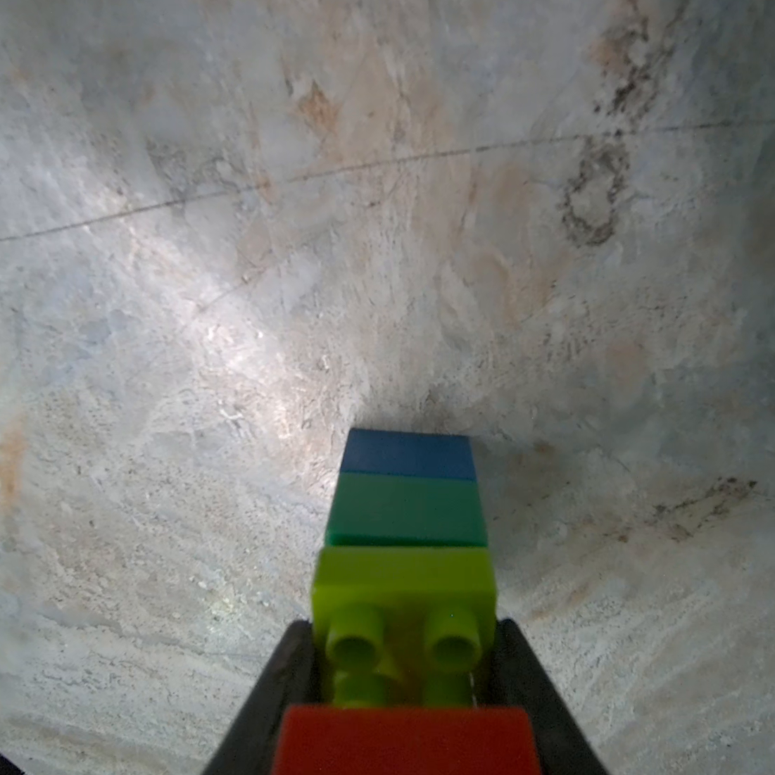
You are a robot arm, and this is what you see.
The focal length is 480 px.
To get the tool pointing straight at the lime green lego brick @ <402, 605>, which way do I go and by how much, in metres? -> Right 0.00 meters / up 0.02 meters.
